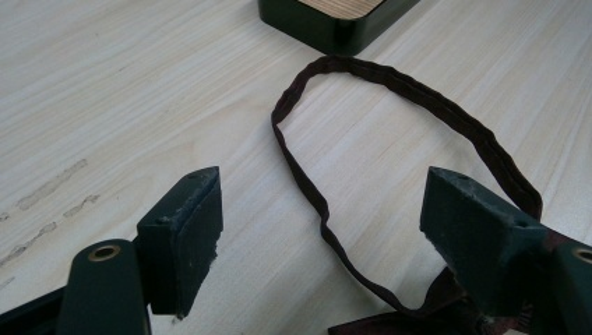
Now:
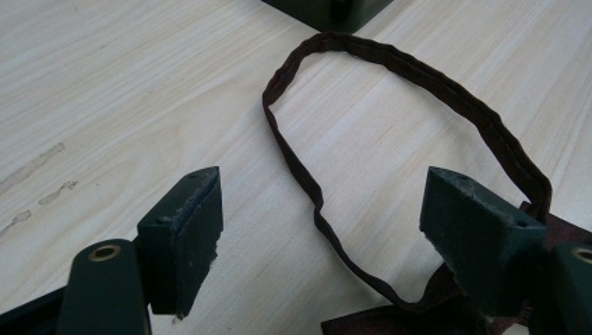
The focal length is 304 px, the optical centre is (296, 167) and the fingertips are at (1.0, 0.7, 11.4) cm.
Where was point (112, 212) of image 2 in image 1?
[131, 224]
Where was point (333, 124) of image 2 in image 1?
[337, 141]
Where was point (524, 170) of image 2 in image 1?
[517, 185]
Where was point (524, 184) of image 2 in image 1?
[517, 198]
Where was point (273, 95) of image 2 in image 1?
[281, 113]
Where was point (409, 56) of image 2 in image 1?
[408, 77]
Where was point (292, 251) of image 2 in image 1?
[300, 261]
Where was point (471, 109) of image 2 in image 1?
[467, 127]
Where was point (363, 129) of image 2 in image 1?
[366, 145]
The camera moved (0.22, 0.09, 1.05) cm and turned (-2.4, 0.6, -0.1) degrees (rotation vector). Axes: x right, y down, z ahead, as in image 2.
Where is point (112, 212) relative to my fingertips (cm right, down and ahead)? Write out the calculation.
In image 1: (131, 224)
Lens distortion: small
With the camera's turn undone = (131, 224) rotated by (2.4, -0.6, 0.1) degrees = (128, 211)
Disparity in x = 128 - 112 = 16 px
Pixels from centre = 128 - 296 = -168 px
Depth = (focal length * move right - pixels from centre * move ahead) / disparity = (304 * 0.22 - (-168) * 1.05) / 16 = (66.88 - (-176.4)) / 16 = 243.28 / 16 = 15.2 cm
Right of the camera = (x - centre x) * depth / focal length = (112 - 296) * 15.2 / 304 = -9.2 cm
Down from the camera = (y - centre y) * depth / focal length = (212 - 167) * 15.2 / 304 = 2.2 cm
Offset = (right, down, depth) - fingertips = (-9.2, 2.2, 15.2) - (1.0, 0.7, 11.4) = (-10.2, 1.5, 3.8) cm
Would the fingertips close on that exact spot? no
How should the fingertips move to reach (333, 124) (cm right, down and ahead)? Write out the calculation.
In image 1: (337, 141)
Lens distortion: small
With the camera's turn undone = (337, 141) rotated by (2.4, -0.6, 0.1) degrees = (334, 128)
Disparity in y = 128 - 124 = 4 px, too small to triangulate
Depth by eye ≈ 17.0 cm
Right of the camera = (x - centre x) * depth / focal length = (333 - 296) * 17.0 / 304 = 2.1 cm
Down from the camera = (y - centre y) * depth / focal length = (124 - 167) * 17.0 / 304 = -2.4 cm
Offset = (right, down, depth) - fingertips = (2.1, -2.4, 17.0) - (1.0, 0.7, 11.4) = (1.1, -3.1, 5.6) cm
Would the fingertips close on that exact spot? no
